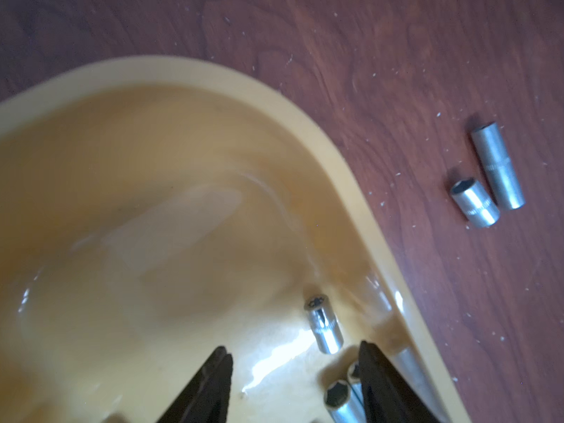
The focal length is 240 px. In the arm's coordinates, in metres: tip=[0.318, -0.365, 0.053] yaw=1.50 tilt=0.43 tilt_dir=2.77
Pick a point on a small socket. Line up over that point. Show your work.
Small socket: pixel (323, 324)
Where the gripper would land: (291, 308)
Offset right in the picture ≈ 0.016 m
Offset up in the picture ≈ -0.006 m
Picture right, in the arm's axes = (cos(yaw), sin(yaw)) = (cos(1.50), sin(1.50)) = (0.071, 0.997)
Picture up, in the arm's axes = (-sin(yaw), cos(yaw)) = (-0.997, 0.071)
Move = offset right × picture right + offset up × picture up = 0.016 × (0.071, 0.997) + (-0.006) × (-0.997, 0.071) = (0.007, 0.016) m
New position = tip + move = (0.318, -0.365) + (0.007, 0.016) = (0.325, -0.349) m
Distance to move = √(0.007² + 0.016²) = 0.017 m
Lined up already (within 0.02 m)? 0.017 < 0.02, so yes
